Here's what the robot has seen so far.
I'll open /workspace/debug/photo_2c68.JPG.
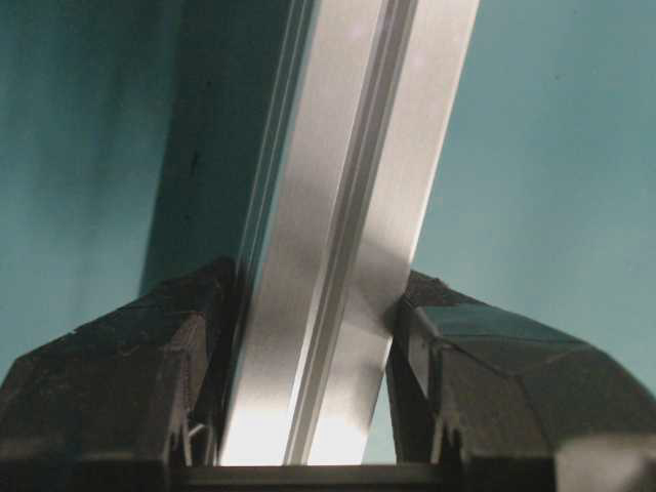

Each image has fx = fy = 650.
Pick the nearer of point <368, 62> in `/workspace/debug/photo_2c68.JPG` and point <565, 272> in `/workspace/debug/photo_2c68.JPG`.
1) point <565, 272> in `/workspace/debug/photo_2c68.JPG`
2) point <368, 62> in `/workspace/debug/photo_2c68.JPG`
2

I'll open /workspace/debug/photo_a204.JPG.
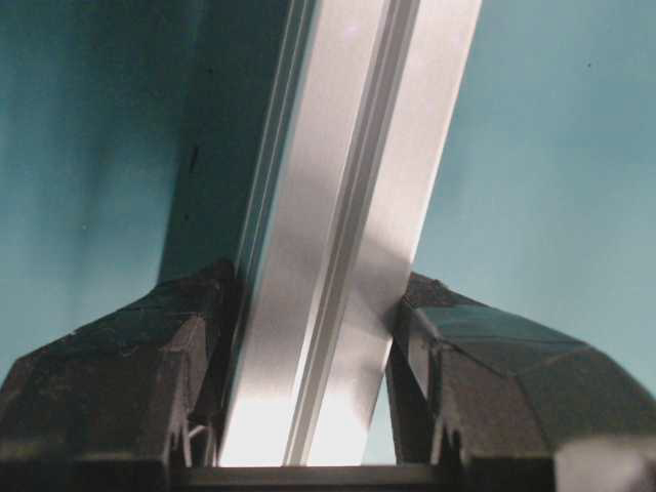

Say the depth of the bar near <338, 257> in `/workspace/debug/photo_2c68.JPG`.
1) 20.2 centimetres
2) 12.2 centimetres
2

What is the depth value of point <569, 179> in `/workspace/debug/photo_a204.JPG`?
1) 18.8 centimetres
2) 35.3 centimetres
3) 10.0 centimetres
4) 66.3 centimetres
1

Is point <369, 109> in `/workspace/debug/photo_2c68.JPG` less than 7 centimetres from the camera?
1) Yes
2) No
2

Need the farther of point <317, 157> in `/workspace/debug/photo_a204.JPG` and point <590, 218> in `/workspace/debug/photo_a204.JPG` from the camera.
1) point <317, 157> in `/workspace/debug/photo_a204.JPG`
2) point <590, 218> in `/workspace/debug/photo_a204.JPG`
2

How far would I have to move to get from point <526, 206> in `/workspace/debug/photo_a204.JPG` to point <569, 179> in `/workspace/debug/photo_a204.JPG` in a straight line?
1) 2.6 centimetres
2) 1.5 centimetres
2

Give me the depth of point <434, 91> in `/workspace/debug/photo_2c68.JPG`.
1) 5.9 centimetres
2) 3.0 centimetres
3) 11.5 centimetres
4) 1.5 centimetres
3

